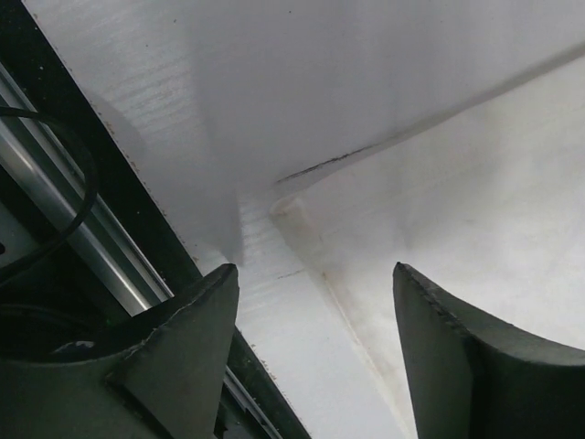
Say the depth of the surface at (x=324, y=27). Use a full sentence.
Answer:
The surface at (x=324, y=27) lies at roughly 11.7 cm from the camera.
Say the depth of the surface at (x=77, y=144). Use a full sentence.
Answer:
The surface at (x=77, y=144) lies at roughly 13.6 cm from the camera.
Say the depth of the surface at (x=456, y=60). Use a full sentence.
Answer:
The surface at (x=456, y=60) lies at roughly 12.2 cm from the camera.
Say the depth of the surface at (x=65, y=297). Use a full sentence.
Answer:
The surface at (x=65, y=297) lies at roughly 15.7 cm from the camera.
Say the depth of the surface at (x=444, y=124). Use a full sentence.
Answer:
The surface at (x=444, y=124) lies at roughly 13.3 cm from the camera.
